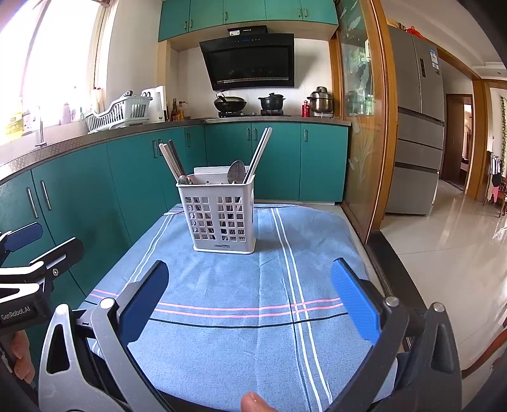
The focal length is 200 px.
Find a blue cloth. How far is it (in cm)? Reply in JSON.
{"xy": [229, 329], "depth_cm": 23.9}
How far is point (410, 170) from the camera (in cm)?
129.2
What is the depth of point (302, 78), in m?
1.75
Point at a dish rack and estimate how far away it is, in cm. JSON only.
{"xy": [219, 209], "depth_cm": 36.3}
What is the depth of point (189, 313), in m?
0.26
